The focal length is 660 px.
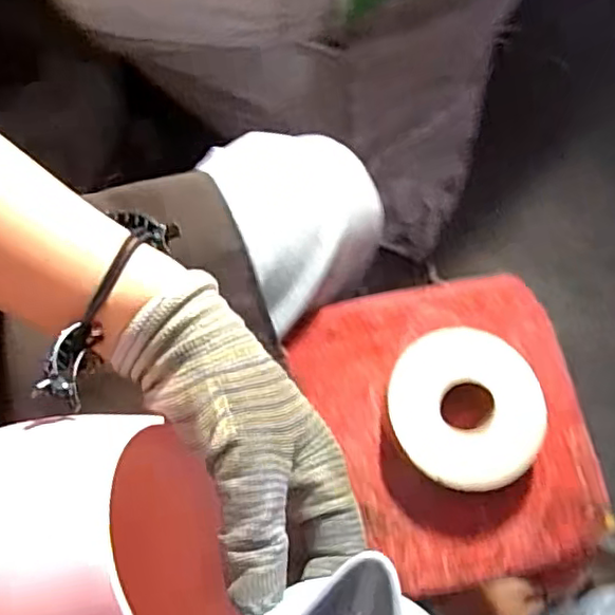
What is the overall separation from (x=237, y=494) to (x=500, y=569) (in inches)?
10.75

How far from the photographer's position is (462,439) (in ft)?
1.420

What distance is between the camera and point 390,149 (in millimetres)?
869

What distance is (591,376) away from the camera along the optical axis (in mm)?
922

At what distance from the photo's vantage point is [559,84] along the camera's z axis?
109.1 centimetres

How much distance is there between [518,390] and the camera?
17.54 inches

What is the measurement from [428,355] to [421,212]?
0.555 meters

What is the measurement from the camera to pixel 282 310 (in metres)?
0.456

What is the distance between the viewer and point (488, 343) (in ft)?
1.476

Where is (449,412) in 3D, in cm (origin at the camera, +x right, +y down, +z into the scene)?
(9.0, 7.0, 43.8)

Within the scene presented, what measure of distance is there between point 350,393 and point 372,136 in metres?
0.457

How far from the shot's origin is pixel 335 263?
461mm

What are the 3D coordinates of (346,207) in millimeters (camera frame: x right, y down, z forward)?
(23, -66, 457)

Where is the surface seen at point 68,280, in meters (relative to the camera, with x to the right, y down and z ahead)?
(-0.103, -0.010, 0.274)

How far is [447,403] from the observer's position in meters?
0.440
